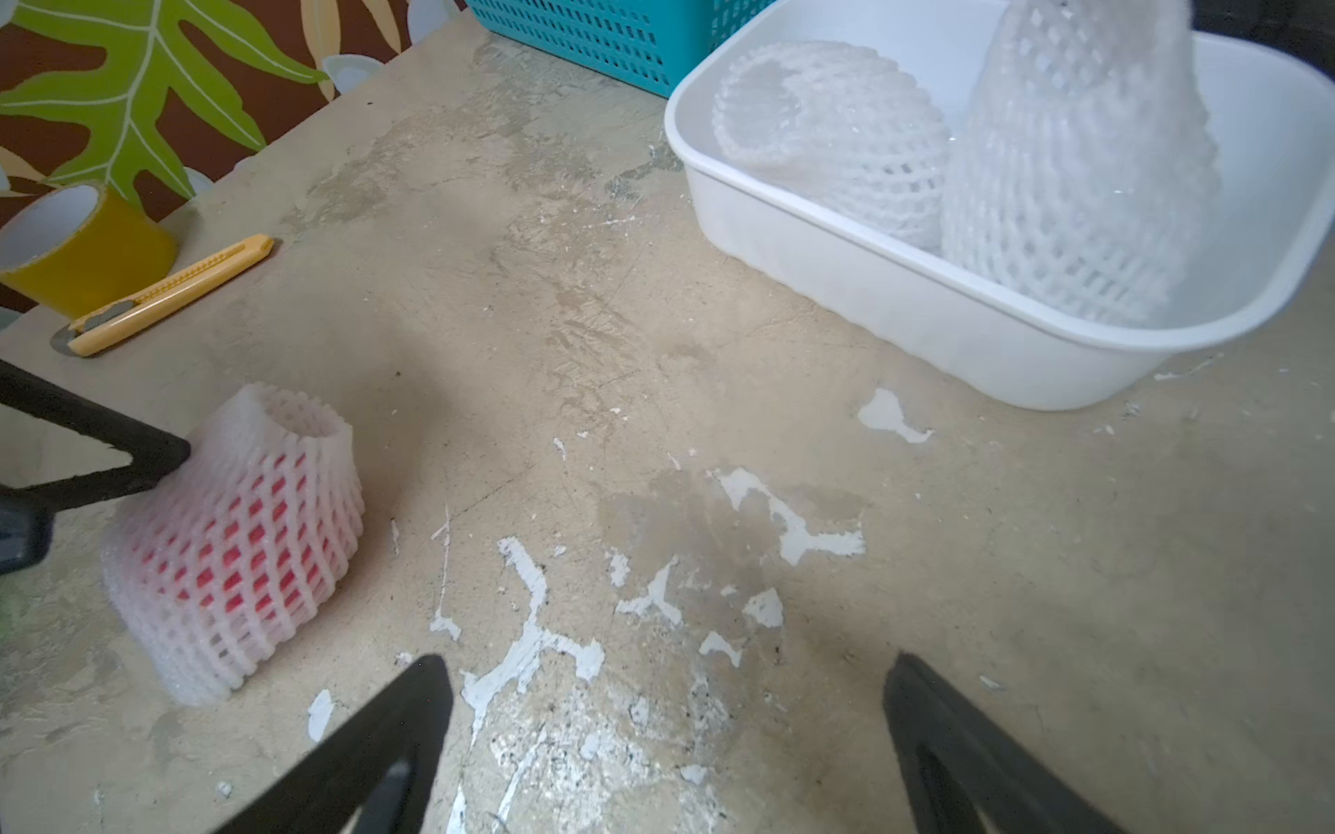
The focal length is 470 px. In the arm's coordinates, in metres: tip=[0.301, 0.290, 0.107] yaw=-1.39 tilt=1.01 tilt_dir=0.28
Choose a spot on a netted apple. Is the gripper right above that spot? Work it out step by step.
Netted apple: at (239, 535)
Spot straight below the gripper: (707, 700)
Error right in the image ≈ -0.170 m
Error up in the image ≈ 0.047 m
Image right, in the arm's axes = (cos(yaw), sin(yaw)) = (cos(-1.39), sin(-1.39)) = (0.180, -0.984)
Image up, in the arm's axes = (-sin(yaw), cos(yaw)) = (0.984, 0.180)
Move = error right · image right + error up · image up = -0.170 · (0.180, -0.984) + 0.047 · (0.984, 0.180) = (0.016, 0.176) m
Goal = tip + move = (0.301, 0.290) + (0.016, 0.176) = (0.317, 0.466) m
Distance to move = √(0.016² + 0.176²) = 0.177 m
Lined up (within 0.02 m)? 0.177 ≥ 0.02, so no
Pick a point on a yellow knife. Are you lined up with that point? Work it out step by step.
Yellow knife: at (174, 292)
Spot straight below the gripper: (707, 700)
Error right in the image ≈ -0.368 m
Error up in the image ≈ 0.231 m
Image right, in the arm's axes = (cos(yaw), sin(yaw)) = (cos(-1.39), sin(-1.39)) = (0.180, -0.984)
Image up, in the arm's axes = (-sin(yaw), cos(yaw)) = (0.984, 0.180)
Move = error right · image right + error up · image up = -0.368 · (0.180, -0.984) + 0.231 · (0.984, 0.180) = (0.161, 0.404) m
Goal = tip + move = (0.301, 0.290) + (0.161, 0.404) = (0.462, 0.694) m
Distance to move = √(0.161² + 0.404²) = 0.435 m
Lined up (within 0.02 m)? 0.435 ≥ 0.02, so no
